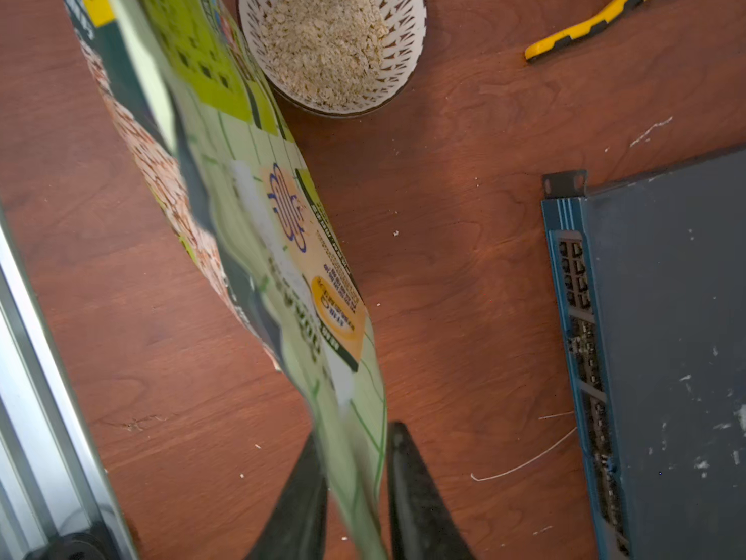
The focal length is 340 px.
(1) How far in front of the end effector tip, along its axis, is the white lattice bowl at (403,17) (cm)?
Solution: 20.9 centimeters
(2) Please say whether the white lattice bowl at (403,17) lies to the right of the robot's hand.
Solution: yes
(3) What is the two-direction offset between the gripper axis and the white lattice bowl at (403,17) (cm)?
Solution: 2.6 centimeters to the right, 11.7 centimeters up
